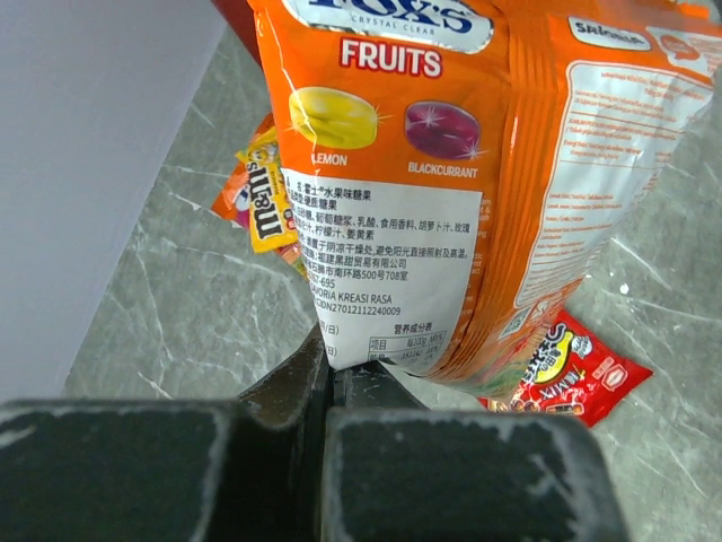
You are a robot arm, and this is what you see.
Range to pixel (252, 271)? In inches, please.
20.2 inches
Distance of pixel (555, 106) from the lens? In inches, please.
3.6 inches
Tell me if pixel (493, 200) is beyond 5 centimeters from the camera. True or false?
true
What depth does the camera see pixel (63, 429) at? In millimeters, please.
32 millimeters
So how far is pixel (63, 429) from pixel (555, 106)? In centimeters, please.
9.9 centimeters
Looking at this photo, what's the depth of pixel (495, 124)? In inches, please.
3.5 inches
